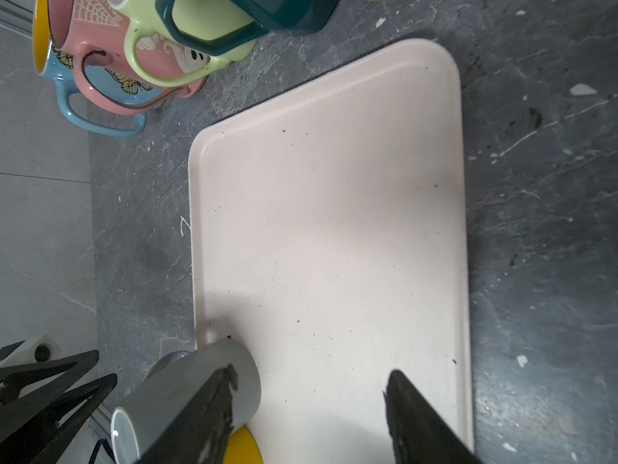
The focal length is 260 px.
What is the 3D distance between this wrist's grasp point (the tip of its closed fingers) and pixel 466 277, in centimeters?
10.8

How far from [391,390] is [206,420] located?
5.9 centimetres

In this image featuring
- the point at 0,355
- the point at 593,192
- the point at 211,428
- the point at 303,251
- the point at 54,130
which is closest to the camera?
the point at 211,428

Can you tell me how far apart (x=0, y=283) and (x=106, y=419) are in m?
0.313

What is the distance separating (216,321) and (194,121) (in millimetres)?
222

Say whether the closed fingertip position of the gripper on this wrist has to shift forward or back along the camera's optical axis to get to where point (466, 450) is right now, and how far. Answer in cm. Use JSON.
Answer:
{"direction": "back", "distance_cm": 3.4}

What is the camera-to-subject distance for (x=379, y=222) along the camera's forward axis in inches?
7.17

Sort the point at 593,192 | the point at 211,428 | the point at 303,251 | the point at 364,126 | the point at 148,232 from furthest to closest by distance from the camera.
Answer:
the point at 148,232
the point at 303,251
the point at 364,126
the point at 593,192
the point at 211,428

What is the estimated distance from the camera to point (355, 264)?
194 mm

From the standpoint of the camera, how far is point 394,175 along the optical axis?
175 millimetres

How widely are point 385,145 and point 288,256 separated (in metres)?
0.116

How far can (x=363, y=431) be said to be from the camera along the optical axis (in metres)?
0.193

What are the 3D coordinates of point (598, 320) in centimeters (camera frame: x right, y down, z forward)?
(13.8, 4.0, 12.5)

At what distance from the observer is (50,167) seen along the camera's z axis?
1.797 feet

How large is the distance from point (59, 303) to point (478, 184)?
761 millimetres

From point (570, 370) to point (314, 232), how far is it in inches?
6.48

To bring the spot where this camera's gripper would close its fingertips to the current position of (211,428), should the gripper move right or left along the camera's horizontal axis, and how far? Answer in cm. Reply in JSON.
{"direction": "left", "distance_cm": 2.5}

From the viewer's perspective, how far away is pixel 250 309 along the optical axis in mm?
261

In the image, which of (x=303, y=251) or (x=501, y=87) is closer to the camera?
(x=501, y=87)

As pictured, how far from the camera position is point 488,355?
0.150m

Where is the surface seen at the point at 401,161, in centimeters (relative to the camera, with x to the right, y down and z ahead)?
(6.1, -4.4, 17.2)

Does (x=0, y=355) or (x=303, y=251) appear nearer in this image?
(x=303, y=251)

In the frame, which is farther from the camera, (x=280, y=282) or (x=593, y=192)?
(x=280, y=282)

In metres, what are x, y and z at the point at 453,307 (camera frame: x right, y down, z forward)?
(0.087, 0.042, 0.157)

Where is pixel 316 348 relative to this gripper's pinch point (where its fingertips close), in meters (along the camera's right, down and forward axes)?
(0.007, 0.040, 0.121)

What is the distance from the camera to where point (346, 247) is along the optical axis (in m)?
0.198

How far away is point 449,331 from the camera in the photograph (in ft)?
0.520
